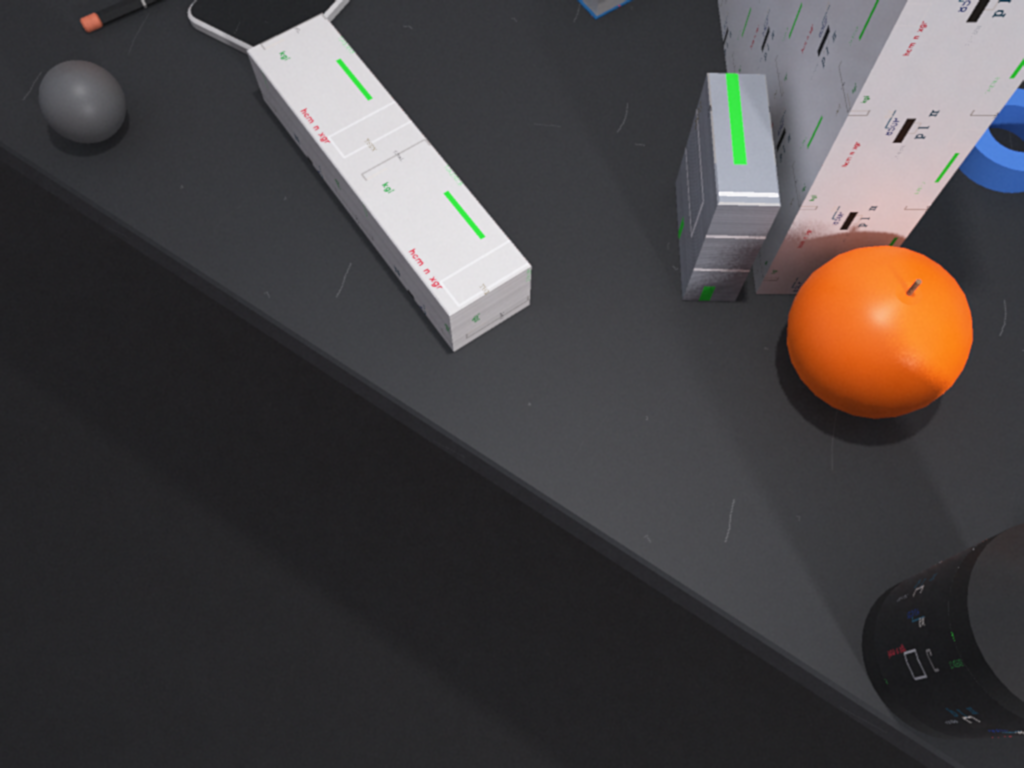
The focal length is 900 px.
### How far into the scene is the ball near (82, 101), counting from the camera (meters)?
0.468 m

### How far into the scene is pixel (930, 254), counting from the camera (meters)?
0.477 m

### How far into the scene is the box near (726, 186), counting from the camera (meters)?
0.390 m

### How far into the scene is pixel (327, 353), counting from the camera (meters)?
0.452 m

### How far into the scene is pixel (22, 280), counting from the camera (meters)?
1.195 m

